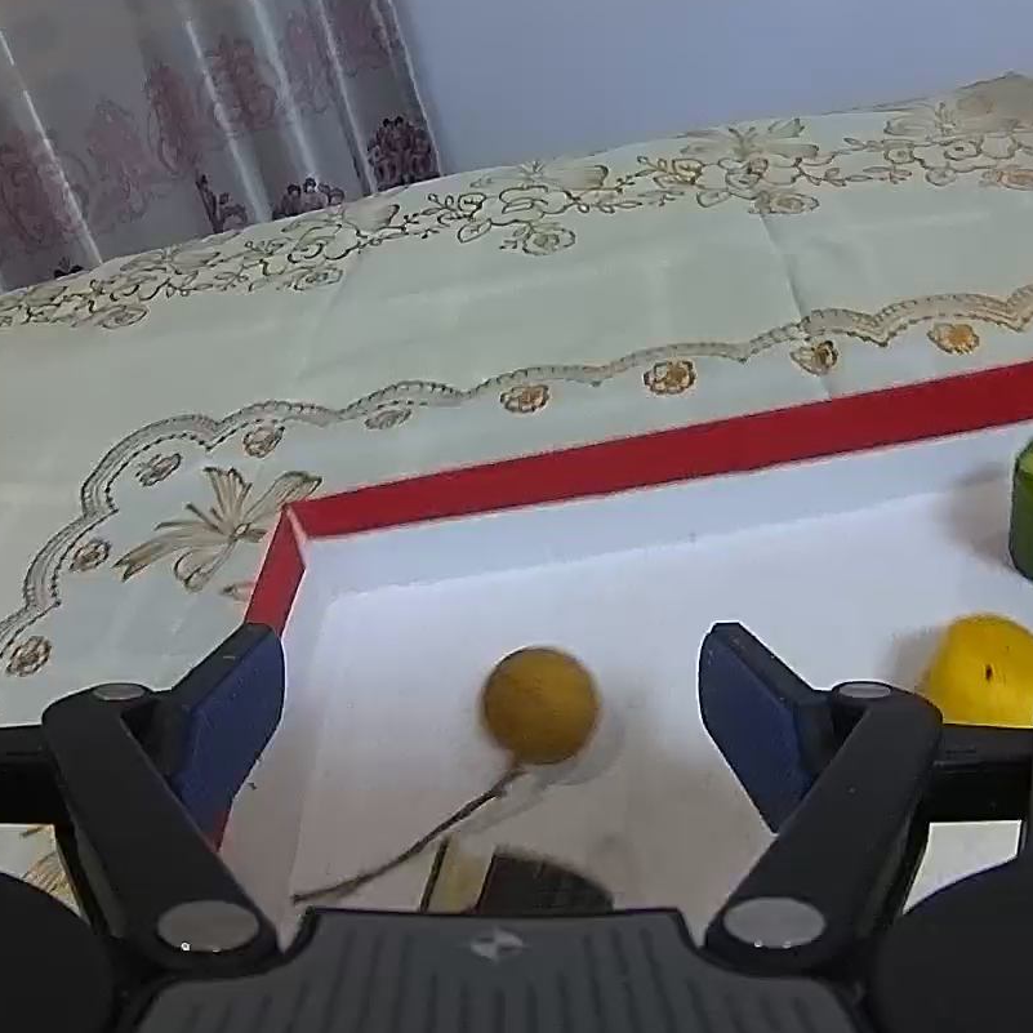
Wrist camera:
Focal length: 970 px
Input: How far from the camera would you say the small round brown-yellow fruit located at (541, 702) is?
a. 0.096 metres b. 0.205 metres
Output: b.
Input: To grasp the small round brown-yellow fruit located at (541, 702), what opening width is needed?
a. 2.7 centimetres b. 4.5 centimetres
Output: a.
